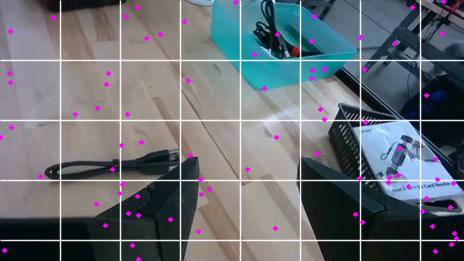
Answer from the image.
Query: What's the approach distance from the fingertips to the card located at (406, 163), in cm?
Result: 16.7 cm more.
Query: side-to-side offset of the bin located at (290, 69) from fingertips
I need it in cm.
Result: I'd say 8.6 cm right.
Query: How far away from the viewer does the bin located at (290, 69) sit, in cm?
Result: That's 38.2 cm.
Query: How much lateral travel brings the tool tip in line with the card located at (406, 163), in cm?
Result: It's 21.2 cm right.
